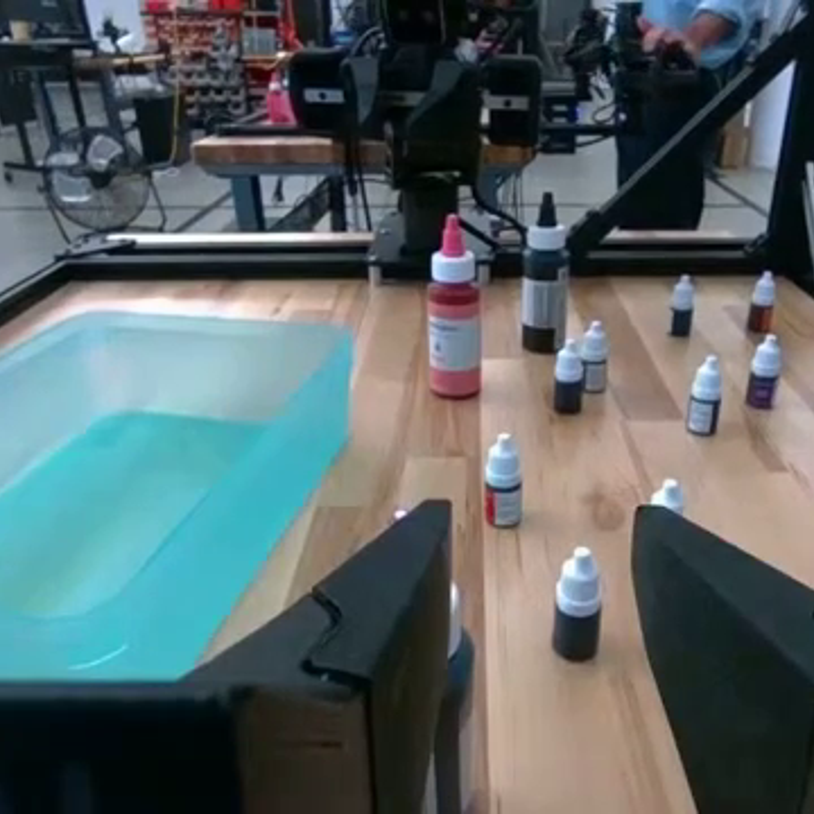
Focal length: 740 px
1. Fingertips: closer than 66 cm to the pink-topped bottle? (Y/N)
Y
